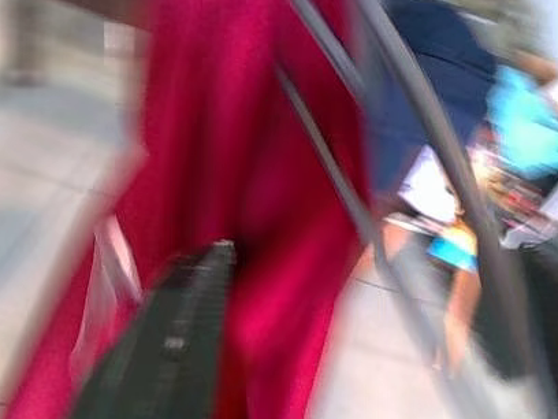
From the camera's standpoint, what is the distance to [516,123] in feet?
2.951

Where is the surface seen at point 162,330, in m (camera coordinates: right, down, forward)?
(-0.017, 0.018, 0.083)

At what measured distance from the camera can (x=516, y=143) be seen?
90.3 centimetres

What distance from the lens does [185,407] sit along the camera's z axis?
79 millimetres

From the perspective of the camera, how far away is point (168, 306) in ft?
0.289

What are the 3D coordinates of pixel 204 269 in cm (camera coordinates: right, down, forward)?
(-1.3, 1.0, 9.7)

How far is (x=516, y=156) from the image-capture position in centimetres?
90.5

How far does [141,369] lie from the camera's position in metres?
0.077

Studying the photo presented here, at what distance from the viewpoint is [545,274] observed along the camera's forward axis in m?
0.094

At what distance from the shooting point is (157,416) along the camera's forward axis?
7.1 cm

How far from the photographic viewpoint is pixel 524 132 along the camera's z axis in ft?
2.961
